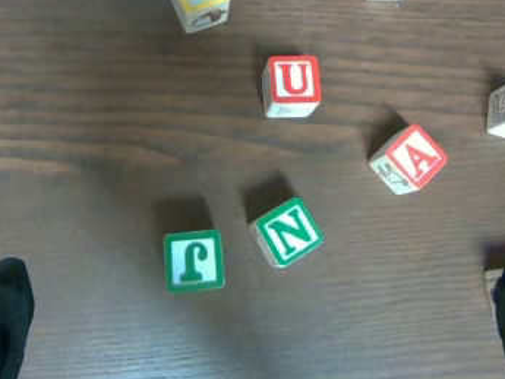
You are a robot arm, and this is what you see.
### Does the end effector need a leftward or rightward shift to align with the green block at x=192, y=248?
left

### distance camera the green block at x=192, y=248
253 millimeters

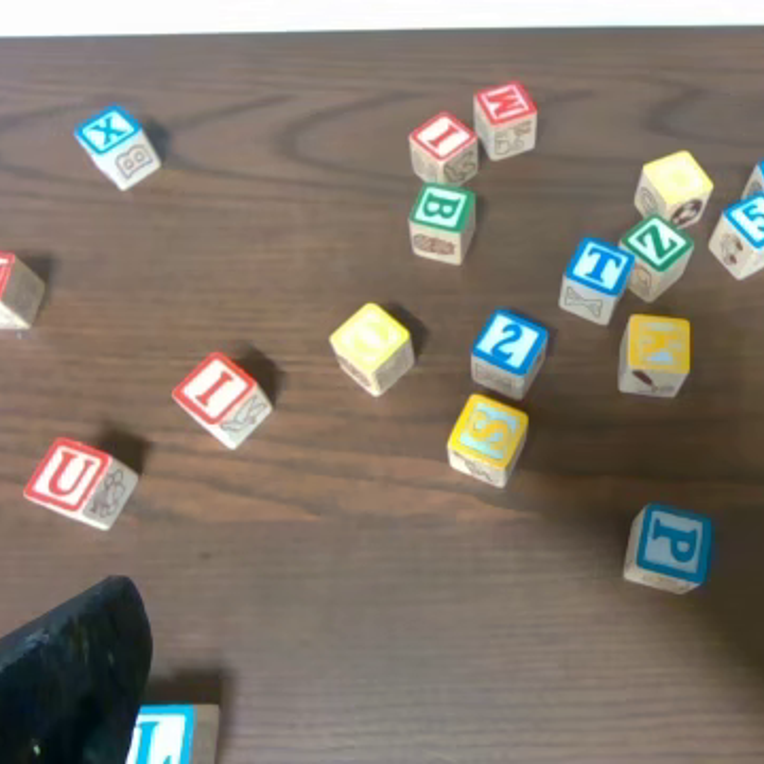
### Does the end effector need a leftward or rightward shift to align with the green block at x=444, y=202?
left

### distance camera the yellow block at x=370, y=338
343 millimeters

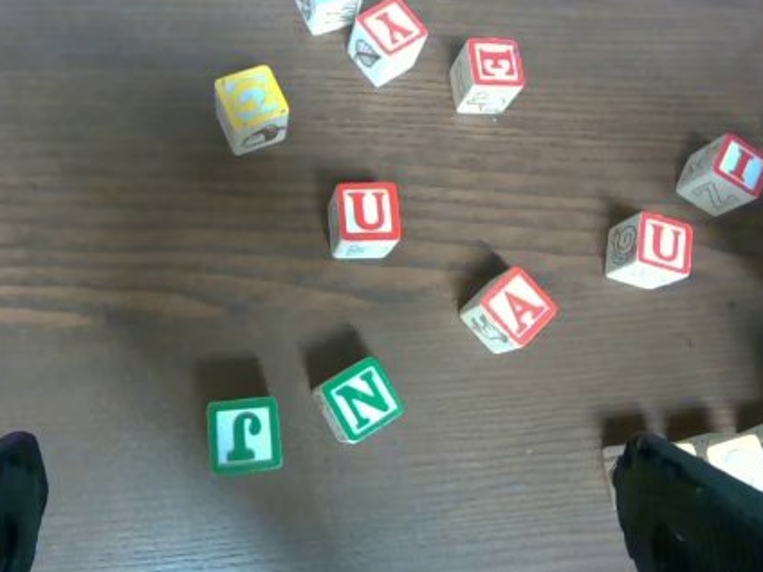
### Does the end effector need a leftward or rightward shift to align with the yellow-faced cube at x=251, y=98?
left

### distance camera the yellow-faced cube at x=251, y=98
296 millimeters

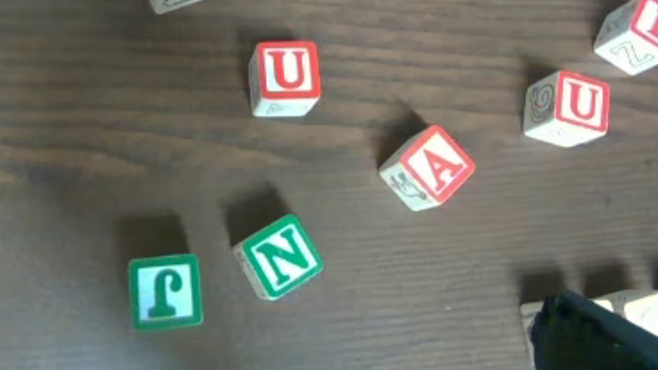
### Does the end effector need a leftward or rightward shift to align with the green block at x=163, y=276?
left

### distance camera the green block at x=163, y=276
253 millimeters

